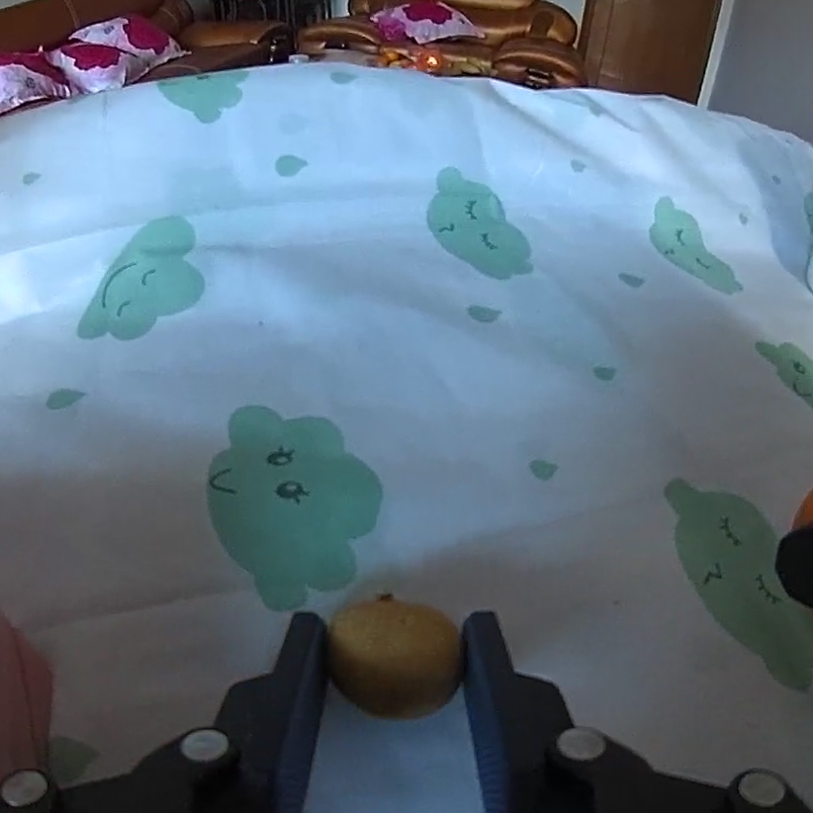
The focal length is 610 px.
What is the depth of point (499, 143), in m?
0.260
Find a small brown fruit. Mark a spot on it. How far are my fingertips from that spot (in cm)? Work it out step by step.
Where the fingertips would meet: pixel (392, 636), depth ≈ 13.1 cm
Small brown fruit: pixel (391, 652), depth ≈ 10.6 cm
Forward = object depth - fingertip depth = 10.6 - 13.1 = -2.5 cm
Right of the fingertips ≈ 0.0 cm
Down from the fingertips ≈ -0.4 cm
Straight-line distance = √(forward² + right² + down²) = √((-2.5)² + 0.0² + (-0.4)²) = 2.5 cm
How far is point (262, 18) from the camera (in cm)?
285.5
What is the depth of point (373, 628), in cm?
10.9
